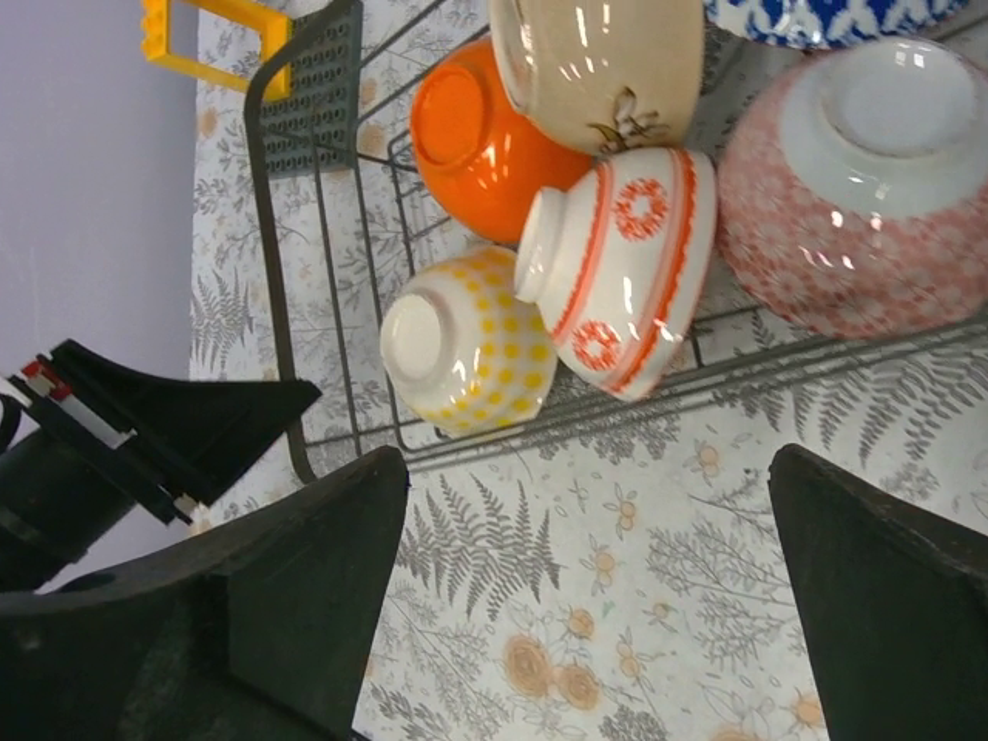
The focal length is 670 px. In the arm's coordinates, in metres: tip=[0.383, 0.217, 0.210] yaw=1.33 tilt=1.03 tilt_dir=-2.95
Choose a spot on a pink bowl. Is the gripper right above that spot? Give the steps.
Pink bowl: pixel (877, 186)
Where the gripper would land: (840, 419)
Error right in the picture ≈ 0.042 m
Error up in the picture ≈ 0.077 m
Picture right, in the arm's axes = (cos(yaw), sin(yaw)) = (cos(1.33), sin(1.33)) = (0.238, 0.971)
Picture up, in the arm's axes = (-sin(yaw), cos(yaw)) = (-0.971, 0.238)
Move = error right × picture right + error up × picture up = 0.042 × (0.238, 0.971) + 0.077 × (-0.971, 0.238) = (-0.065, 0.059) m
Goal = tip + move = (0.383, 0.217) + (-0.065, 0.059) = (0.318, 0.276) m
Distance to move = √((-0.065)² + 0.059²) = 0.088 m
Lined up (within 0.02 m)? 0.088 ≥ 0.02, so no
